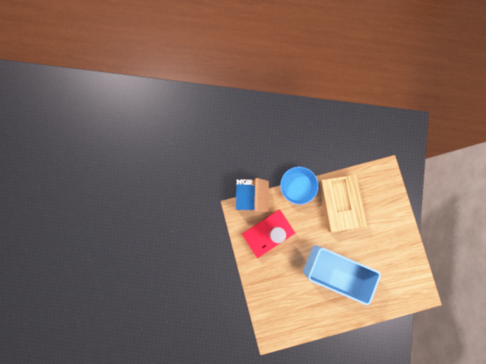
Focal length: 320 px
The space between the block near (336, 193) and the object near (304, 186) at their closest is 0.9cm.
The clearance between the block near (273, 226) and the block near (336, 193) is 8.0cm.
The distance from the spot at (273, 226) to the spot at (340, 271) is 19.4cm.
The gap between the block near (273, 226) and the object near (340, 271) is 5.5cm.
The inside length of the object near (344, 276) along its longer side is 13.8cm.
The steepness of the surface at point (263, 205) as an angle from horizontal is 65 deg.
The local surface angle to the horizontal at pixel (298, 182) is 0 deg.
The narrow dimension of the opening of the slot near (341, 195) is 3.4cm.
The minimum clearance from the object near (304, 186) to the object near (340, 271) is 10.3cm.
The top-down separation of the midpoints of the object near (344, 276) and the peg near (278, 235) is 17.1cm.
